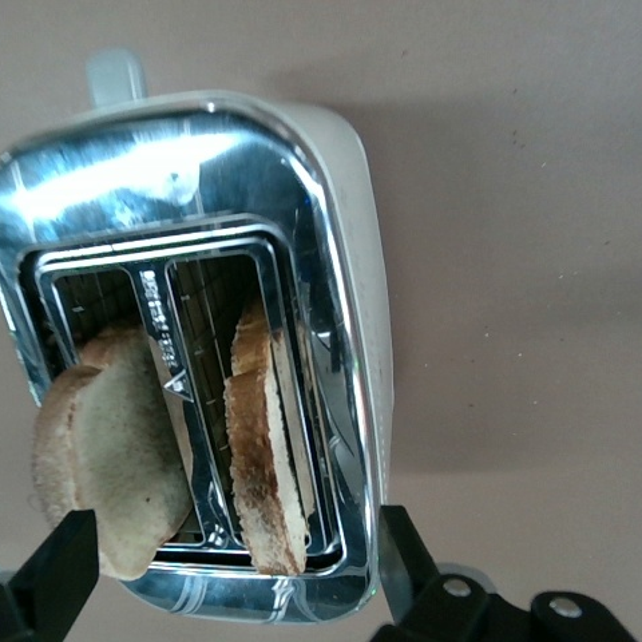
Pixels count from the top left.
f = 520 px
Query: tell me up or down in the wrist image to point at the toaster at (189,161)
Result: Up
Query: left or right for the toaster at (189,161)
Result: Left
Query: Forward distance along the approach axis, fingertips to the toaster at (189,161)?
Result: 22 millimetres
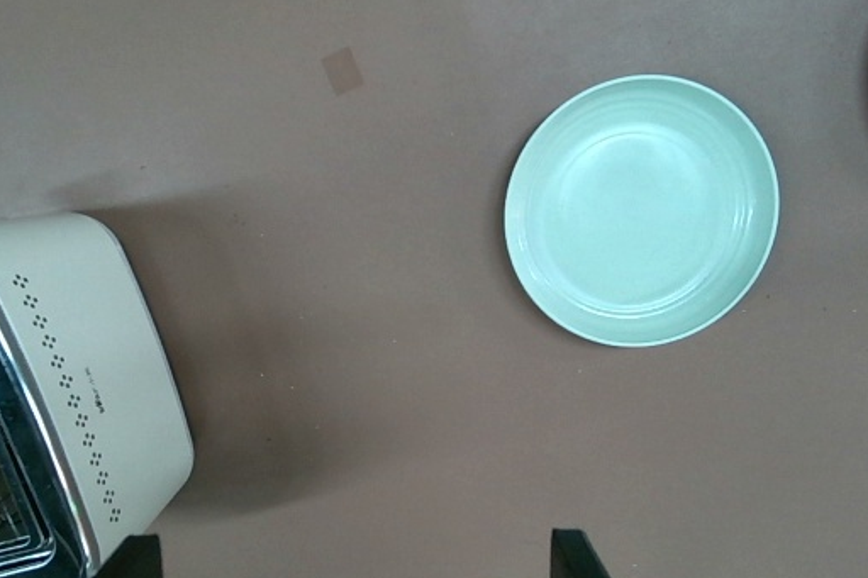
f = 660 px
Query: tell me up or down in the wrist image to point at the mint-green plate at (643,212)
Result: Up
Query: left or right for the toaster at (102,350)
Result: Left
Query: Forward distance along the approach axis, fingertips to the toaster at (102,350)?
Result: 283 millimetres
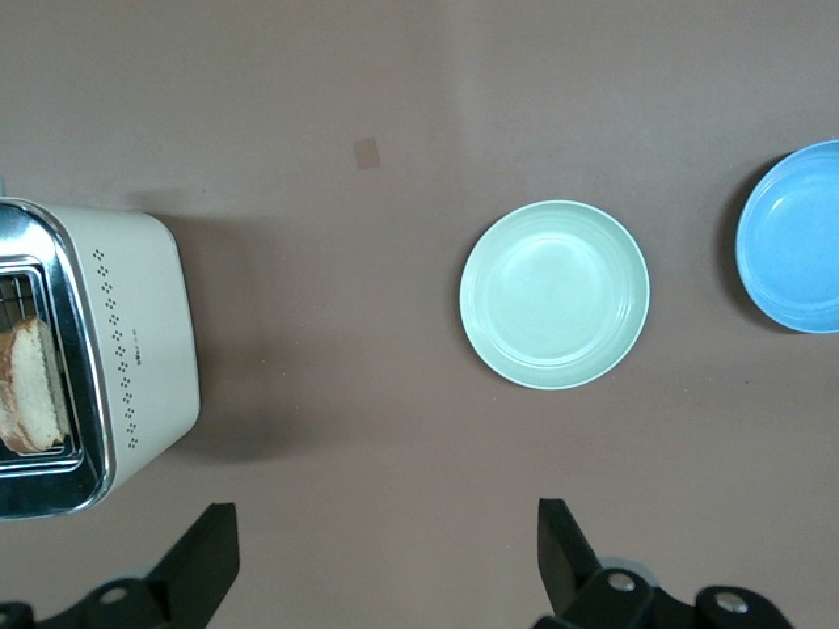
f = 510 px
Query: tell me up or down in the wrist image to point at the mint-green plate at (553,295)
Result: Up
Query: left or right for the toaster
Result: Left
Query: Forward distance along the approach axis, fingertips to the mint-green plate?
Result: 389 millimetres
